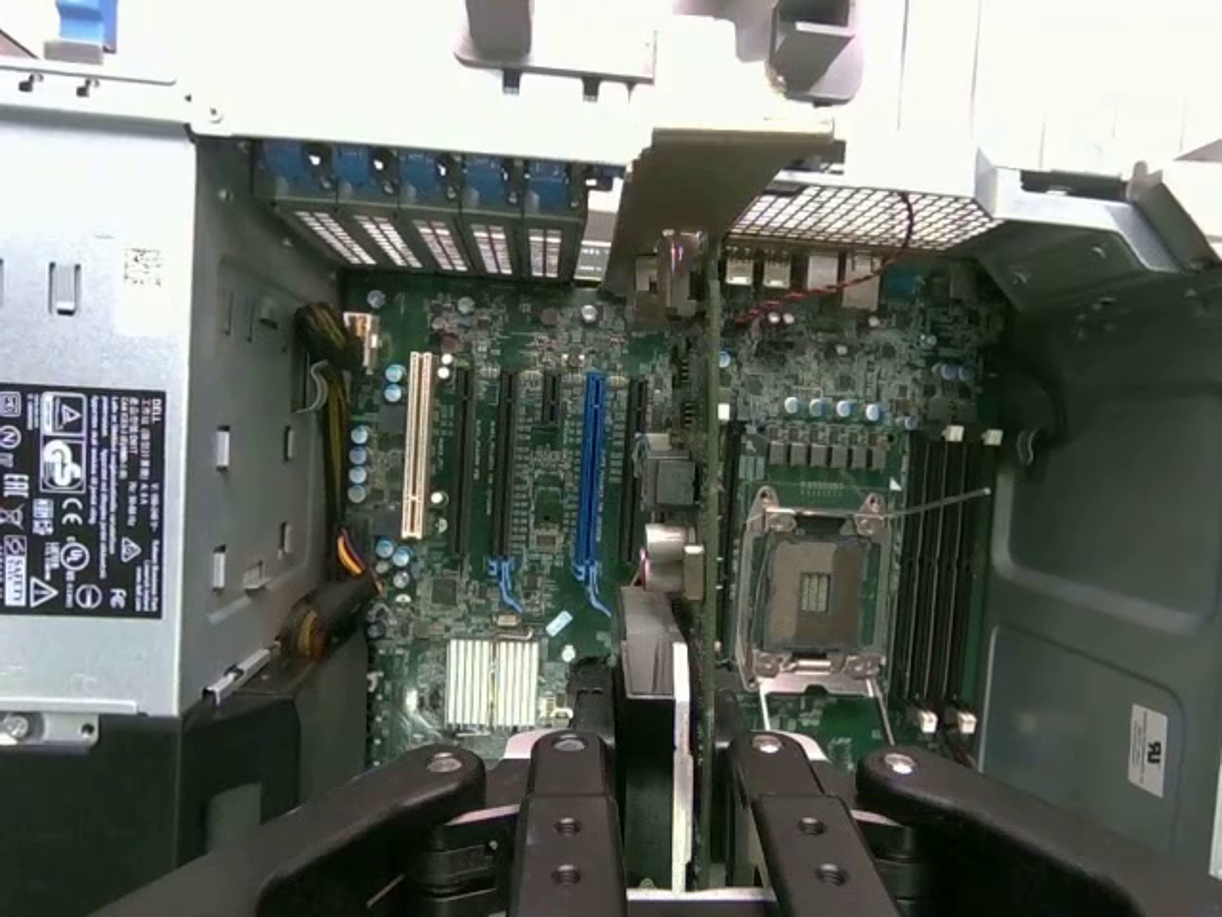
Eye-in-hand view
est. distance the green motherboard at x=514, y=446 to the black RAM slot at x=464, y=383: 1.5 inches.
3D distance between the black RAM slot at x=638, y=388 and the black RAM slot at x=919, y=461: 5.8 inches.
